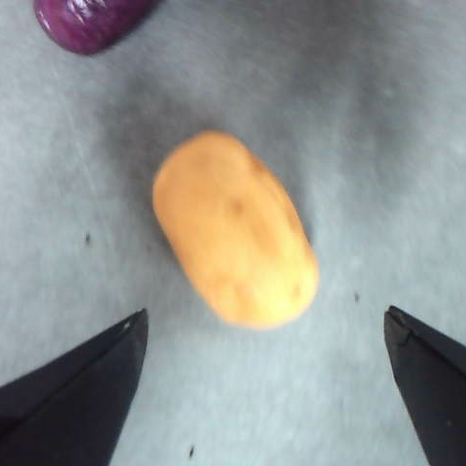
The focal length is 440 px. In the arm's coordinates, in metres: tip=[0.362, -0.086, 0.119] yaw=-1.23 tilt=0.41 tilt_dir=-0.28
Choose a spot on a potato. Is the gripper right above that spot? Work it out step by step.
Potato: pixel (236, 231)
Where the gripper would land: (235, 294)
Gap right in the image ≈ -0.001 m
Gap up in the image ≈ 0.027 m
Image right, in the arm's axes = (cos(yaw), sin(yaw)) = (cos(-1.23), sin(-1.23)) = (0.334, -0.942)
Image up, in the arm's axes = (-sin(yaw), cos(yaw)) = (0.942, 0.334)
Move = gap right * image right + gap up * image up = -0.001 * (0.334, -0.942) + 0.027 * (0.942, 0.334) = (0.025, 0.010) m
Target = tip + move = (0.362, -0.086) + (0.025, 0.010) = (0.387, -0.076) m
Length of the move = sqrt(0.025^2 + 0.010^2) = 0.027 m
Lined up (within 0.02 m)? 0.027 >= 0.02, so no
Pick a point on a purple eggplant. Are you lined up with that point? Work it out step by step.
Purple eggplant: pixel (91, 19)
Where the gripper would land: (235, 294)
Gap right in the image ≈ -0.058 m
Gap up in the image ≈ 0.117 m
Image right, in the arm's axes = (cos(yaw), sin(yaw)) = (cos(-1.23), sin(-1.23)) = (0.334, -0.942)
Image up, in the arm's axes = (-sin(yaw), cos(yaw)) = (0.942, 0.334)
Move = gap right * image right + gap up * image up = -0.058 * (0.334, -0.942) + 0.117 * (0.942, 0.334) = (0.091, 0.094) m
Target = tip + move = (0.362, -0.086) + (0.091, 0.094) = (0.453, 0.008) m
Length of the move = sqrt(0.091^2 + 0.094^2) = 0.131 m
Lined up (within 0.02 m)? 0.131 >= 0.02, so no
